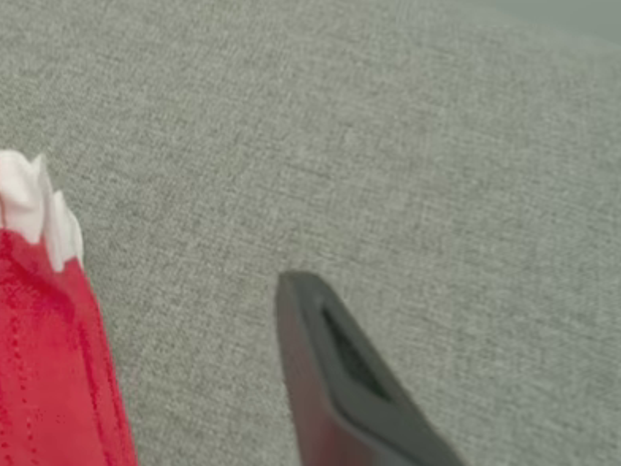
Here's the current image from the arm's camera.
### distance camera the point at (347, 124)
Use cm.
21.0 cm

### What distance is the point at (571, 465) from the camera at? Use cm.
16.8 cm

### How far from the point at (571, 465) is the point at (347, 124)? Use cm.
9.2 cm

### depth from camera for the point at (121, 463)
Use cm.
13.8 cm

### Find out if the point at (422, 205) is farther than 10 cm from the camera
yep

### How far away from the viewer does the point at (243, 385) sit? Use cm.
15.7 cm

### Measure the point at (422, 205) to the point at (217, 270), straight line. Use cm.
5.4 cm

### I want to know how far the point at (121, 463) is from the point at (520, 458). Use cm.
7.7 cm

